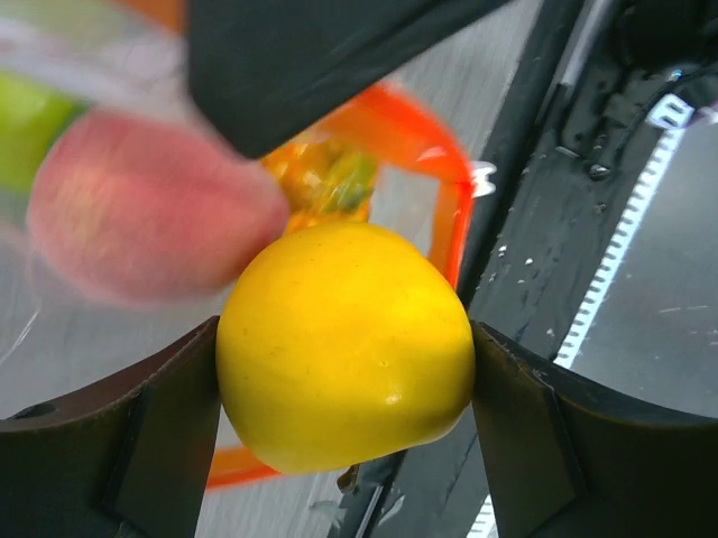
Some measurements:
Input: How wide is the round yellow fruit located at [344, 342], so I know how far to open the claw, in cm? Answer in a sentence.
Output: From the image, the width of the round yellow fruit located at [344, 342] is estimated at 7.0 cm.
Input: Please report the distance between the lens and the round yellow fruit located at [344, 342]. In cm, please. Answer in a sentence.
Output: From the lens, the round yellow fruit located at [344, 342] is about 10.7 cm away.
